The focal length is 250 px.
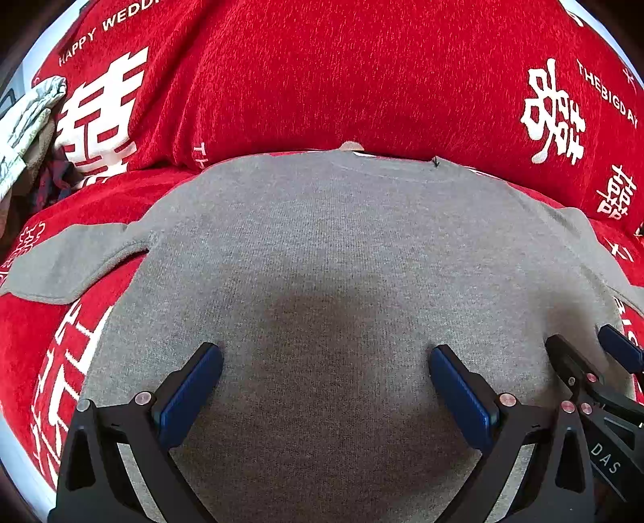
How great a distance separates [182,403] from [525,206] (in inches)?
13.87

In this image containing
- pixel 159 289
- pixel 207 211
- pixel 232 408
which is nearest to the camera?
pixel 232 408

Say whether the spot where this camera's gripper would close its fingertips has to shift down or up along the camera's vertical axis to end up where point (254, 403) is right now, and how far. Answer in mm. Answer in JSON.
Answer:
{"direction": "down", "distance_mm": 20}

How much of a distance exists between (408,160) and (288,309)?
278 mm

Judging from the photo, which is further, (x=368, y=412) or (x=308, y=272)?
(x=308, y=272)

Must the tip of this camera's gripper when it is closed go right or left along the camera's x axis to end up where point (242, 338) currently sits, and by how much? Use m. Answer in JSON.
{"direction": "left", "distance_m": 0.039}

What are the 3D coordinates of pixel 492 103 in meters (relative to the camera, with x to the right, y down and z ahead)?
(0.230, -0.235, 0.219)

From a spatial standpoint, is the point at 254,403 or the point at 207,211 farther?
the point at 207,211

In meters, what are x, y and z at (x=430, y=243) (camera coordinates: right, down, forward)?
(0.075, -0.022, 0.163)

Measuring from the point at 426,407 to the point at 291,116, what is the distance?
0.346 m

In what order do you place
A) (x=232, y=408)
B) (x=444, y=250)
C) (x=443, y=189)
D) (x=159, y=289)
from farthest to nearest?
(x=443, y=189)
(x=444, y=250)
(x=159, y=289)
(x=232, y=408)

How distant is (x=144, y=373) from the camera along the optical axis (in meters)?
0.095

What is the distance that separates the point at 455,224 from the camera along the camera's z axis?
18.1cm

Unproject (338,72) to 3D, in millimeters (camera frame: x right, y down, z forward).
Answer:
(18, -251, 232)

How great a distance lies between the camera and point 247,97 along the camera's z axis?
265 millimetres

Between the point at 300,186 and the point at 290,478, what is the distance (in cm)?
21.8

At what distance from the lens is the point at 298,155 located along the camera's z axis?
0.285 metres

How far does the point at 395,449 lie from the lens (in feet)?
0.258

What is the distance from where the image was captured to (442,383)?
89 millimetres

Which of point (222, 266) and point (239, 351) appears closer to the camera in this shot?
point (239, 351)

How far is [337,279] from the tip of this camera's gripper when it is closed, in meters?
0.034

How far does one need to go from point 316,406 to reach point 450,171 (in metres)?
0.298

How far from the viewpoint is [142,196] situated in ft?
0.932

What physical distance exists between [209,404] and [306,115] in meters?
0.332

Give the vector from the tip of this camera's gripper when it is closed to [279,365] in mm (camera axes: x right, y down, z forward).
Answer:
(-19, 6, -27)

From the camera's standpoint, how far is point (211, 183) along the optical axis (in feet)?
0.750

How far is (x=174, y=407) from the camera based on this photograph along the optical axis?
6.3cm
